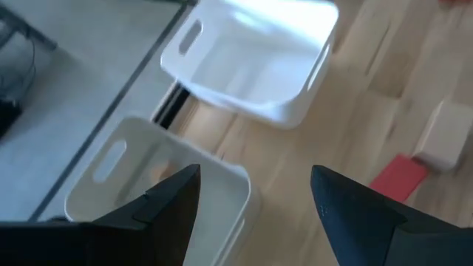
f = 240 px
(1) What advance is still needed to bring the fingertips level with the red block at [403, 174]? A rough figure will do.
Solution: 11 centimeters ahead.
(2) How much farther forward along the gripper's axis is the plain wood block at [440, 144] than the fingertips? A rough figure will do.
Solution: Approximately 11 centimeters.
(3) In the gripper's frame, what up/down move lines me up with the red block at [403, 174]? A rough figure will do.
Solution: It's 6 centimeters down in the gripper's frame.
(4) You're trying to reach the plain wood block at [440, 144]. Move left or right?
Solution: From what I can see, right.
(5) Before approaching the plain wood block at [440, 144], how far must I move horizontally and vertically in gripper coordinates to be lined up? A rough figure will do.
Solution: Go 18 centimeters right and 3 centimeters down.
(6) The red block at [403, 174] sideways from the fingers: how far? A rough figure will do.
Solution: Just about 15 centimeters right.
